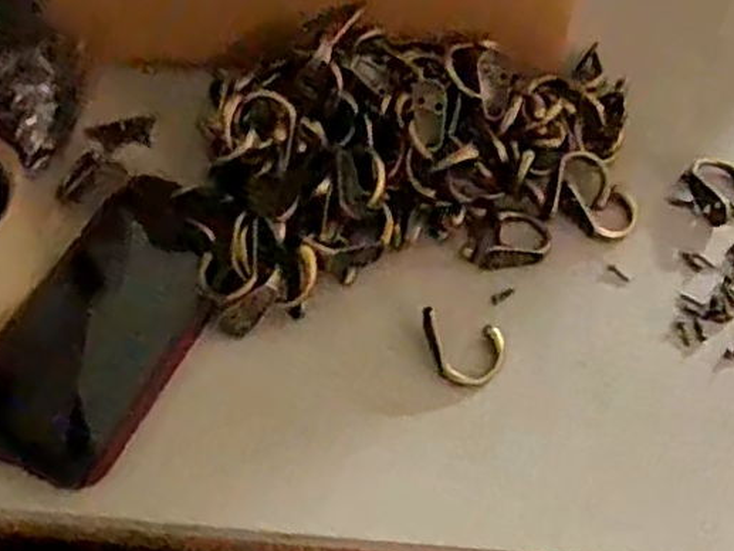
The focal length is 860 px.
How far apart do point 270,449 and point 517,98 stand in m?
0.22

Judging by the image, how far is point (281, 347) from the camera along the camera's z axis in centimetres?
42.7

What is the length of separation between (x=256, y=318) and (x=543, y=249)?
153 mm

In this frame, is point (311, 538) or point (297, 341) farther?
point (297, 341)

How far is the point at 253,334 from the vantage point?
42.8 cm

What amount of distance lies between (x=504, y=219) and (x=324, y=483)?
166mm

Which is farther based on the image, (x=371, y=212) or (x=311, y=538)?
(x=371, y=212)

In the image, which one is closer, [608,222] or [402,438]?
[402,438]

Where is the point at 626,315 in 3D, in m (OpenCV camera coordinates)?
(0.132, 0.020, 0.428)

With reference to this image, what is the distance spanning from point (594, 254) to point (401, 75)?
0.14 m

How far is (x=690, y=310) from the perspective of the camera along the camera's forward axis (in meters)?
0.43

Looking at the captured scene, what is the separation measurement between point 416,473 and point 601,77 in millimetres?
264

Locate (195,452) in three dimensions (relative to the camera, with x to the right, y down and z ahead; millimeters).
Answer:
(-80, 83, 404)

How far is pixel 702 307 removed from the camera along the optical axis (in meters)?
0.43

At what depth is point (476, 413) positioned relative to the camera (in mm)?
403

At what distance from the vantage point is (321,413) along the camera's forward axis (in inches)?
16.23

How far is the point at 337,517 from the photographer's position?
38.9cm

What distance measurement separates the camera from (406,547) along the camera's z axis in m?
0.38

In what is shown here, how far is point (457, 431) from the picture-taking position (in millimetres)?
401

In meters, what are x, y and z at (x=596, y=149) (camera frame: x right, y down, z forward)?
(0.127, -0.070, 0.471)

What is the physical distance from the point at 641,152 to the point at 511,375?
0.16m
